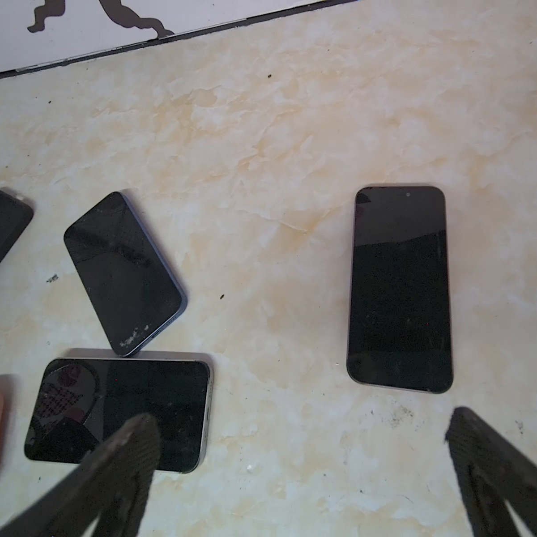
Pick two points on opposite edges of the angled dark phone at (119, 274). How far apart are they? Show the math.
Physical size ≈ 7.5 cm
Edge pixels: (87, 294), (160, 251)
Apparent size = √((160 - 87)² + (294 - 251)²) = 85 px
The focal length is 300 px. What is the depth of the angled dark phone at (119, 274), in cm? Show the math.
Distance from the camera = focal length × physical size / apparent size = 300 × 7.5 / 85 = 26.5 cm
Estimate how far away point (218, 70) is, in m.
0.352
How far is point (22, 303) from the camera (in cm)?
29.1
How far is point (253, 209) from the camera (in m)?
0.279
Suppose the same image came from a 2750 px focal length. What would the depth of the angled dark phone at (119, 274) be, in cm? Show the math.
Distance from the camera = focal length × physical size / apparent size = 2750 × 7.5 / 85 = 242.6 cm
